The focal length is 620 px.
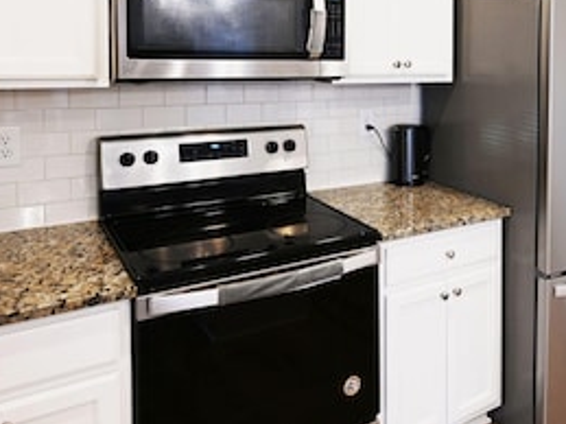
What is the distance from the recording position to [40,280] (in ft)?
5.69

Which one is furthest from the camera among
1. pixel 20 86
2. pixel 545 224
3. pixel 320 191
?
pixel 320 191

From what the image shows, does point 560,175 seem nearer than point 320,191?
Yes

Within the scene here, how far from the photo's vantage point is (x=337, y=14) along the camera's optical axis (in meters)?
2.10

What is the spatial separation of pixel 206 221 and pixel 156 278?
1.84 feet

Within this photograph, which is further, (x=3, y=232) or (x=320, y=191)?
(x=320, y=191)

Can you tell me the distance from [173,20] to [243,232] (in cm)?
69

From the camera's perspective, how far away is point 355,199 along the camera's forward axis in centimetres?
251

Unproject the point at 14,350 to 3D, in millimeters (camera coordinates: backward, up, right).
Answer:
(-1638, -305, -590)

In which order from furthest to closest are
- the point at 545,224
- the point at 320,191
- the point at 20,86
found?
the point at 320,191 > the point at 545,224 > the point at 20,86

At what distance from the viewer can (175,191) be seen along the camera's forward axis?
7.62 ft

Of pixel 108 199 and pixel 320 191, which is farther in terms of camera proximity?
pixel 320 191

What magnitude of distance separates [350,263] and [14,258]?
931mm

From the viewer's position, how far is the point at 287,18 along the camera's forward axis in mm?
2050

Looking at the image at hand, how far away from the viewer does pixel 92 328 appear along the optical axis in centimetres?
170

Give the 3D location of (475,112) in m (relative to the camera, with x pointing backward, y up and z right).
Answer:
(-2.45, 0.41, 0.80)

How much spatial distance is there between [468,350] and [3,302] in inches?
61.4

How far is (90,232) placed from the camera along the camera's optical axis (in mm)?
2147

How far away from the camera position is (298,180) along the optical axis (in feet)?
8.33

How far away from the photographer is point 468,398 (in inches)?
94.0

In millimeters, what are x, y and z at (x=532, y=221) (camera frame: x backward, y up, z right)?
(-2232, -40, 950)

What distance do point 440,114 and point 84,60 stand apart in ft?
4.81

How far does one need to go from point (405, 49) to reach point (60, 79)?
4.05ft
